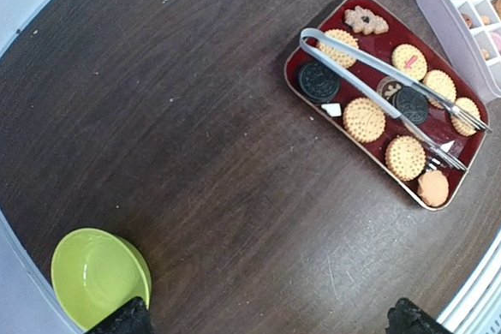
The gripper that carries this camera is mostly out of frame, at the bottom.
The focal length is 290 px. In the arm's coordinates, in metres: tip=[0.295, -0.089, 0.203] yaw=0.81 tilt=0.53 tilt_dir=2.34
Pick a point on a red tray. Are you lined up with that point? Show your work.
Red tray: at (290, 66)
Where the gripper would land: (265, 242)
Error right in the image ≈ 0.025 m
Error up in the image ≈ 0.183 m
Image right, in the arm's axes = (cos(yaw), sin(yaw)) = (cos(0.81), sin(0.81)) = (0.689, 0.724)
Image up, in the arm's axes = (-sin(yaw), cos(yaw)) = (-0.724, 0.689)
Move = error right × image right + error up × image up = 0.025 × (0.689, 0.724) + 0.183 × (-0.724, 0.689) = (-0.115, 0.144) m
New position = tip + move = (0.295, -0.089) + (-0.115, 0.144) = (0.180, 0.055) m
Length of the move = √((-0.115)² + 0.144²) = 0.184 m
Lined up (within 0.02 m)? 0.184 ≥ 0.02, so no
